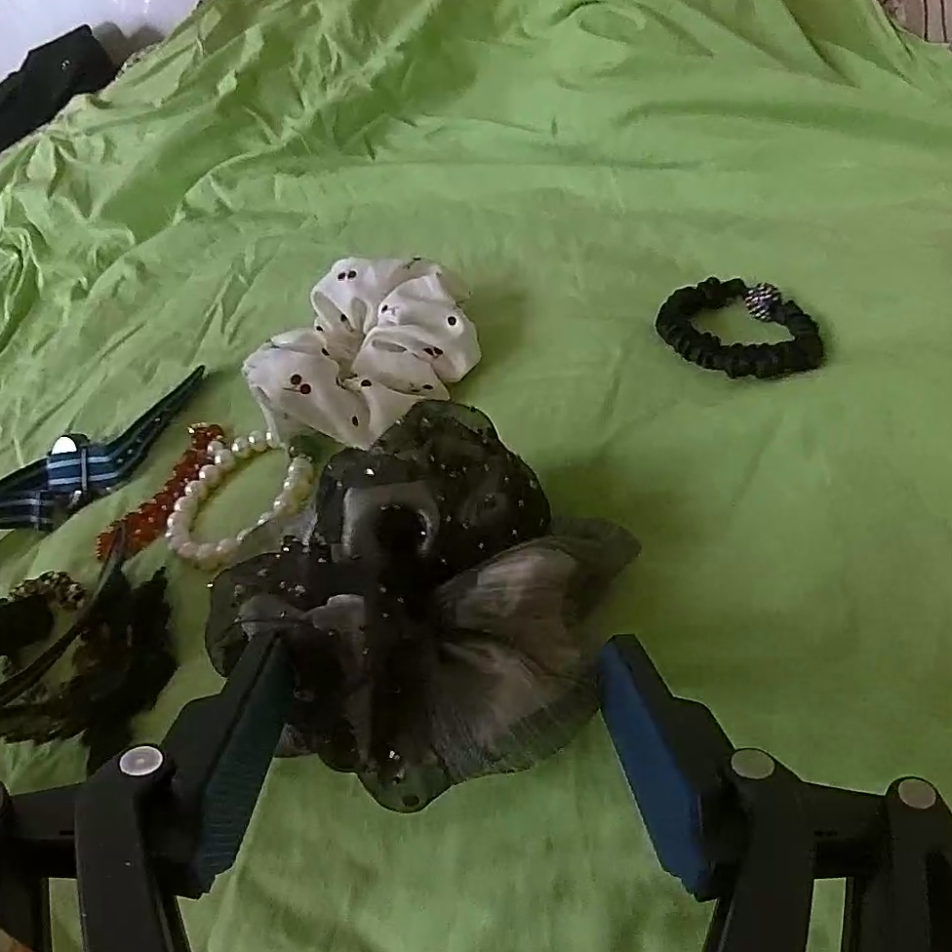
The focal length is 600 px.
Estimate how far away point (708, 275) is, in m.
0.202
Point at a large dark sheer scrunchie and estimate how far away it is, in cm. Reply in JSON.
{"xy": [430, 590], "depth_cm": 11.6}
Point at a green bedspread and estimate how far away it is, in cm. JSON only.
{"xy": [950, 555], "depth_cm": 11.0}
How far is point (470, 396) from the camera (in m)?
0.202
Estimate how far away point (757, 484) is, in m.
0.142
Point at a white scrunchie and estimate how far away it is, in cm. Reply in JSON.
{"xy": [386, 343], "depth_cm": 20.4}
